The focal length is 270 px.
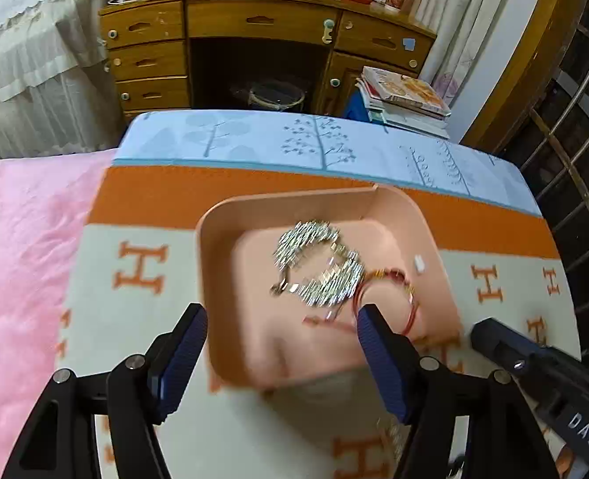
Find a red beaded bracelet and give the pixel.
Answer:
(391, 298)

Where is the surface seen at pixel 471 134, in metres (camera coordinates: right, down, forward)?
(0.625, -0.362, 0.749)

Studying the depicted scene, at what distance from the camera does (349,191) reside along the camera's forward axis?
0.21 meters

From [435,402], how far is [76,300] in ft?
0.83

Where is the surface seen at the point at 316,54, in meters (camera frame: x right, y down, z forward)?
(0.091, -0.690, 0.841)

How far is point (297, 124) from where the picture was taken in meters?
0.32

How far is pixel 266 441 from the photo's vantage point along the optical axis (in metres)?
0.15

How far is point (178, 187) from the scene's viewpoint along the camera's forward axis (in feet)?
0.80

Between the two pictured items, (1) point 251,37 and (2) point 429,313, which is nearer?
(2) point 429,313

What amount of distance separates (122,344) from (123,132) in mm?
1262

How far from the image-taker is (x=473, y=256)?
0.850 feet

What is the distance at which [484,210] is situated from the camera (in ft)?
0.98

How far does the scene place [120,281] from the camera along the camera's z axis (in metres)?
0.19

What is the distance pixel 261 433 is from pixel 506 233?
36.9 centimetres

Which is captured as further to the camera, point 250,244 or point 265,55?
point 265,55

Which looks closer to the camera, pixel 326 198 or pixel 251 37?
pixel 326 198

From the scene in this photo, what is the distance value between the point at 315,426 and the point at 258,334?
0.271ft

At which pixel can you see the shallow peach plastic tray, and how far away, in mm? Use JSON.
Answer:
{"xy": [435, 250], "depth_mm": 193}

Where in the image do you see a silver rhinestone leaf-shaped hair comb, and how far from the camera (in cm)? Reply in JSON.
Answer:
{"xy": [316, 266], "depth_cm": 22.4}

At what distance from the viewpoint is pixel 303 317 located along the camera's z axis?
0.20m
